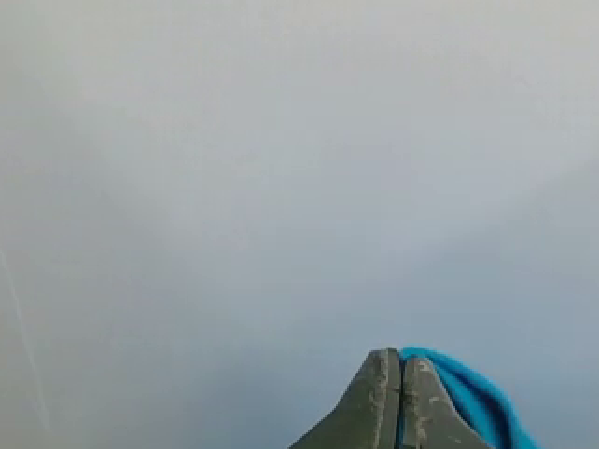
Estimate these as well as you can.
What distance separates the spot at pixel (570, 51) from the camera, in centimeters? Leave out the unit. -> 55.1
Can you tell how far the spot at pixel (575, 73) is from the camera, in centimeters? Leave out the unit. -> 56.0
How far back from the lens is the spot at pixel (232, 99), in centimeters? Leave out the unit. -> 53.8
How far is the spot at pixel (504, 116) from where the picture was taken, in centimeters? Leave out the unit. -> 56.9
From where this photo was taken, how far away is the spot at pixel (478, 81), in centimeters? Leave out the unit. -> 55.3
